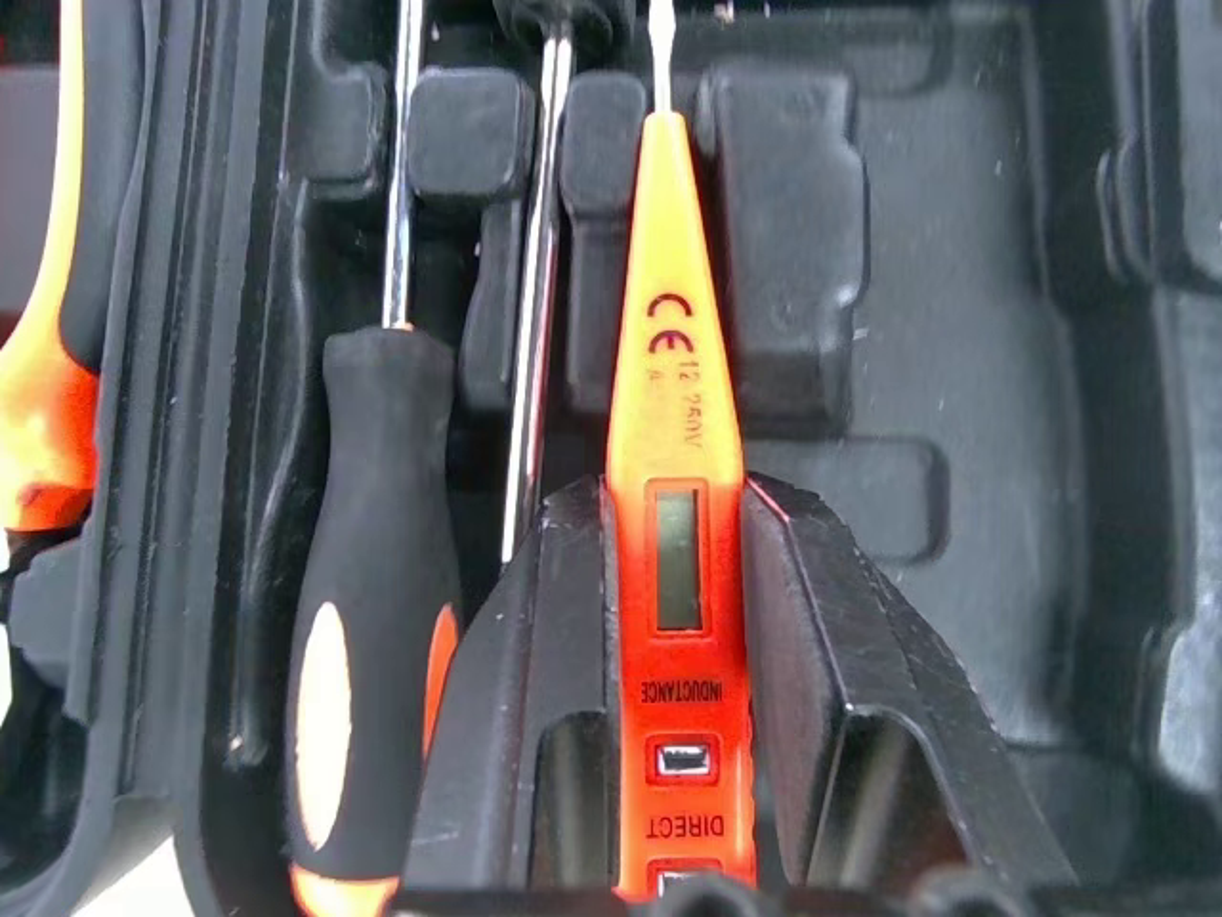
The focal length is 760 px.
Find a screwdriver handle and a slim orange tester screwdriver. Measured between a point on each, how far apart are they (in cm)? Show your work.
Screwdriver handle: pixel (373, 574), depth ~ 10.4 cm
Slim orange tester screwdriver: pixel (673, 381), depth ~ 9.2 cm
Gap in the image plane ~ 4.7 cm
Depth gap = 10.4 - 9.2 = 1.2 cm
Straight-line distance = sqrt(gap in the image plane**2 + depth gap**2) = sqrt(4.7**2 + 1.2**2) = 4.9 cm
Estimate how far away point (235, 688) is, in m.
0.106
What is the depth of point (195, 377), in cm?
10.7
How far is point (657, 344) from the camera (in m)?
0.093
